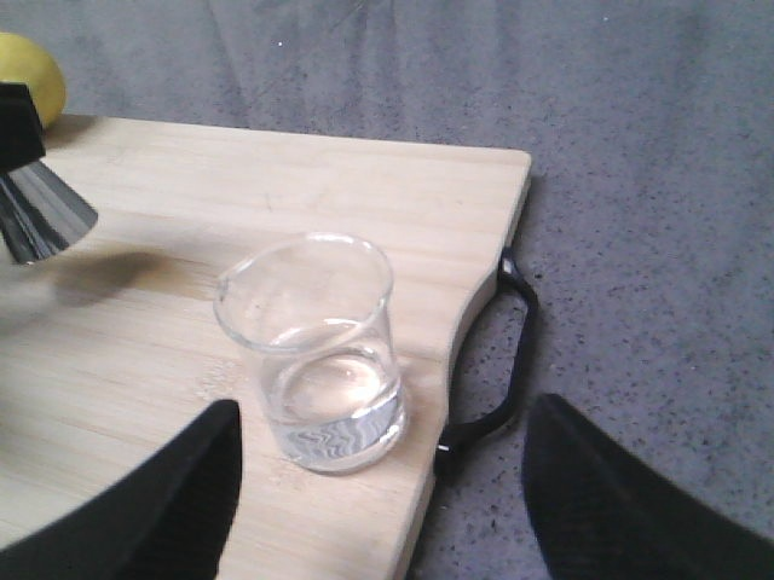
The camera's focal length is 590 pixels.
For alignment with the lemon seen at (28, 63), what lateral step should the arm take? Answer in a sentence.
The arm's lateral step to align the jaws with the lemon seen at (28, 63) is 212 mm left.
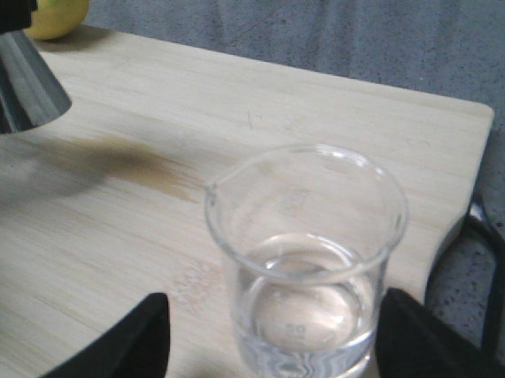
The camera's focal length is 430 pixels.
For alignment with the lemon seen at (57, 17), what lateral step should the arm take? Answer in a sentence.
The arm's lateral step to align the jaws with the lemon seen at (57, 17) is 156 mm left.
